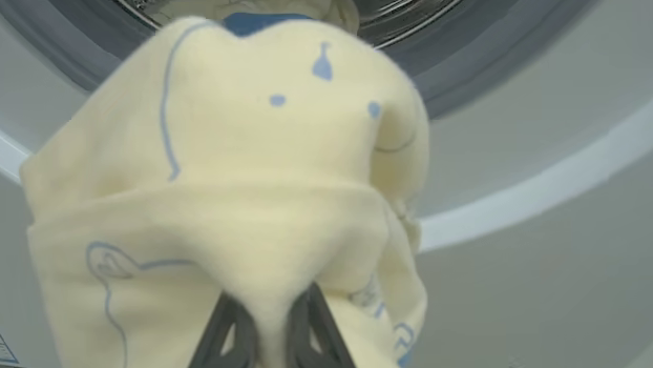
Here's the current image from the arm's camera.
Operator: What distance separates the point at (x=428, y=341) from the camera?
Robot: The camera is 38.8 centimeters from the point at (x=428, y=341).
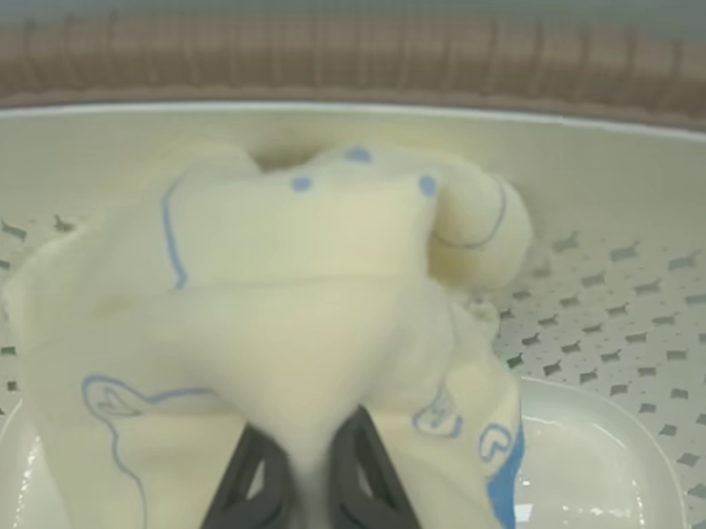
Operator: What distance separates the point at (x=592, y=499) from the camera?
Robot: The camera is 19.3 centimeters from the point at (x=592, y=499).
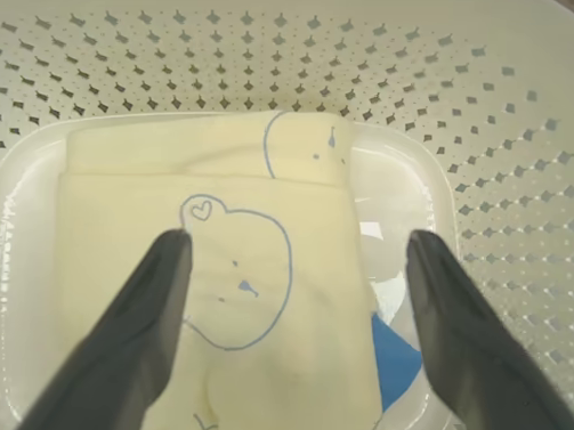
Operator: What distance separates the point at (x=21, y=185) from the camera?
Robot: The camera is 25.8 centimeters from the point at (x=21, y=185).
